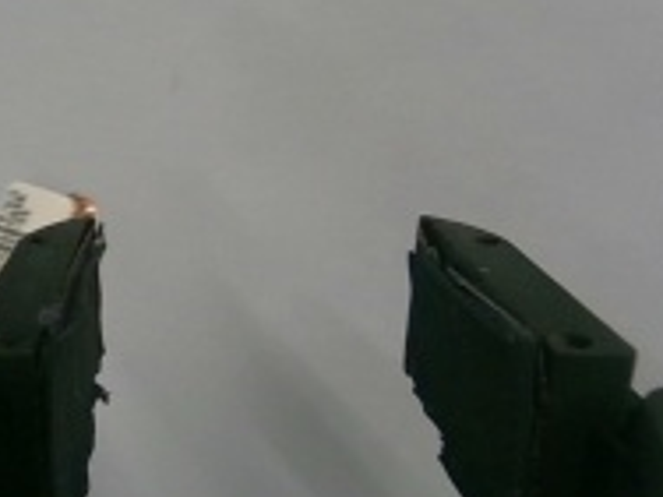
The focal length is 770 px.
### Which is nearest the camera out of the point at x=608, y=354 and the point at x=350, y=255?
The point at x=608, y=354

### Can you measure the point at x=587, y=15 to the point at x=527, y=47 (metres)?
0.017 meters

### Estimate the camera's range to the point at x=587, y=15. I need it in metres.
0.194 meters

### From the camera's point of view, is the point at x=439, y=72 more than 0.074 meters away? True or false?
True

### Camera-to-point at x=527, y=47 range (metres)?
0.189 meters

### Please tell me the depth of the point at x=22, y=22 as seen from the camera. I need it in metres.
0.183 meters

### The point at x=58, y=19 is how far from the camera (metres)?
0.184 meters

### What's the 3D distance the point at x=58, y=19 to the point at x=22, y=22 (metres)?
0.009 meters

